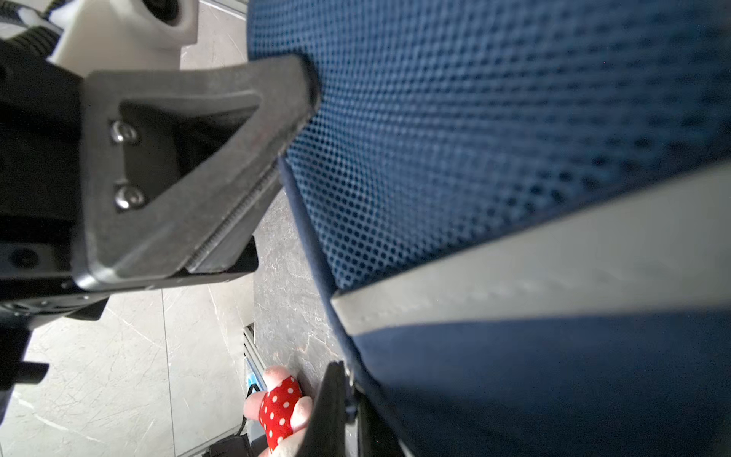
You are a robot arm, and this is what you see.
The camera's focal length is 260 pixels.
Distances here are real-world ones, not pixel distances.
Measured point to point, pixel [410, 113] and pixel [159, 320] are 0.726m apart.
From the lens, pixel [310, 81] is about 0.067m away.
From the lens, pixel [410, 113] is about 0.059m away.
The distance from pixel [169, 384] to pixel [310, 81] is 0.806m.
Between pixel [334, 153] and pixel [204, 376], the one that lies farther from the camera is pixel [204, 376].
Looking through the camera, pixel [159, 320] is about 0.582m away.
